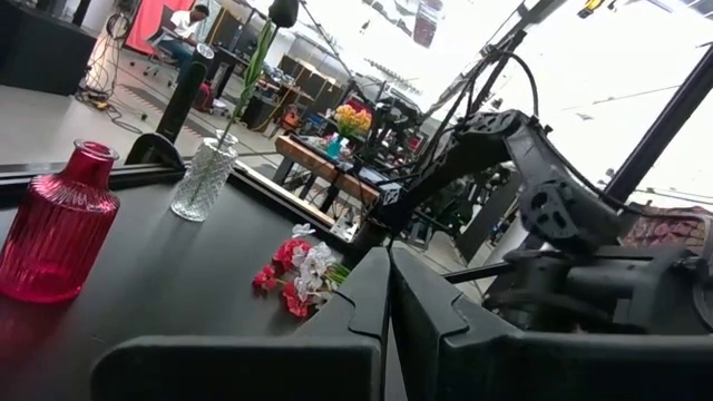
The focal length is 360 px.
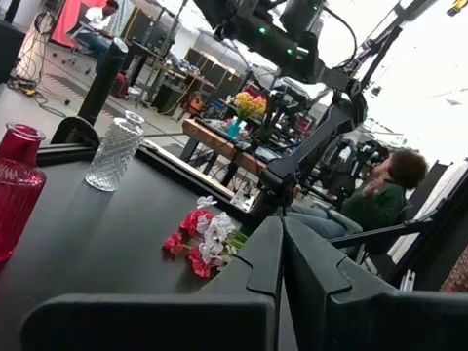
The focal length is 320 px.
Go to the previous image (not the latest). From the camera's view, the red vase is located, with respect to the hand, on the left.
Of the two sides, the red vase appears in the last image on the left.
